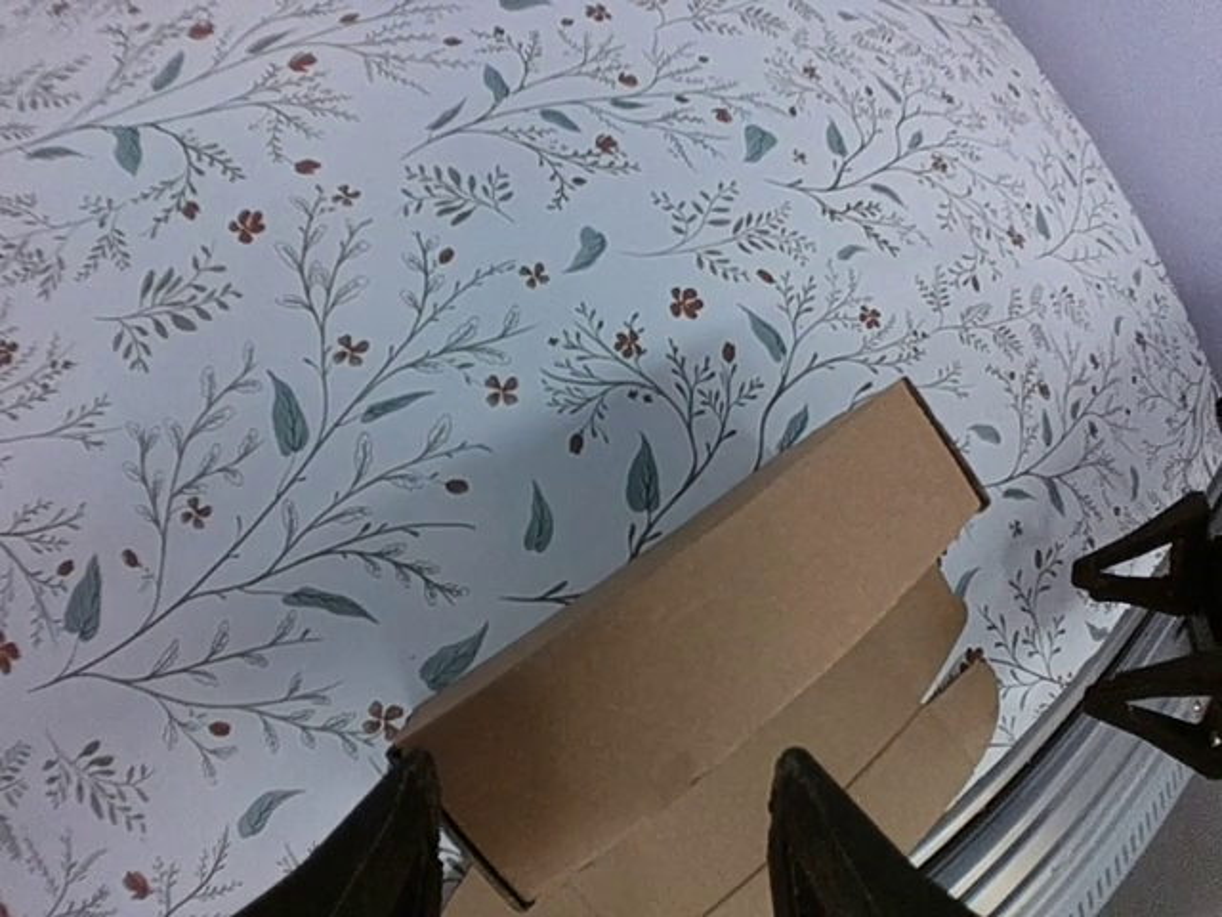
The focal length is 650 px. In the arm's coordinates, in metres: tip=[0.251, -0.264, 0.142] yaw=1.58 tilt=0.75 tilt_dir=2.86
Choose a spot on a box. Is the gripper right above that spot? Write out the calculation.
Box: at (795, 619)
Going straight down, the gripper lands at: (550, 738)
Gap right in the picture ≈ 0.062 m
Gap up in the picture ≈ 0.026 m
Picture right, in the arm's axes = (cos(yaw), sin(yaw)) = (cos(1.58), sin(1.58)) = (-0.009, 1.000)
Picture up, in the arm's axes = (-sin(yaw), cos(yaw)) = (-1.000, -0.009)
Move = gap right * picture right + gap up * picture up = 0.062 * (-0.009, 1.000) + 0.026 * (-1.000, -0.009) = (-0.027, 0.062) m
Target = tip + move = (0.251, -0.264) + (-0.027, 0.062) = (0.224, -0.202) m
Distance to move = sqrt((-0.027)^2 + 0.062^2) = 0.068 m
Lined up (within 0.02 m)? 0.068 >= 0.02, so no
